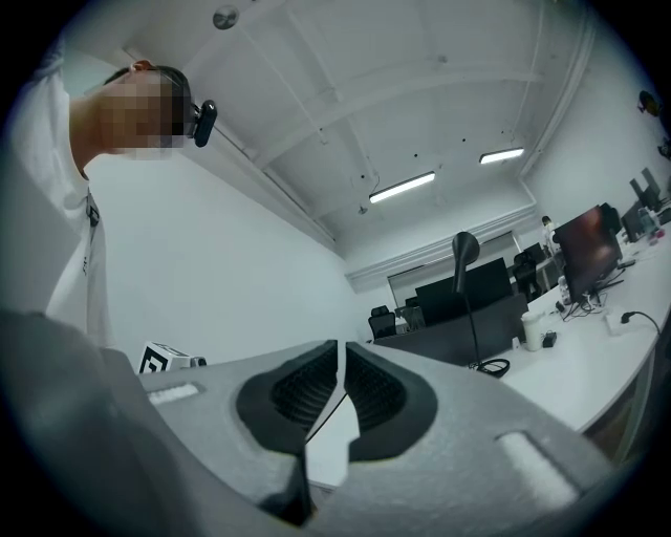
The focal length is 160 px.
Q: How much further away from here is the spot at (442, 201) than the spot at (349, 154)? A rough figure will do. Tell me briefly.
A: 3 feet farther.
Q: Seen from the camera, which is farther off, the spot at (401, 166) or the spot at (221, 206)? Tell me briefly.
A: The spot at (401, 166) is the more distant one.
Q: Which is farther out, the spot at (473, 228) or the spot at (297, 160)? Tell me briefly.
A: It would be the spot at (473, 228).
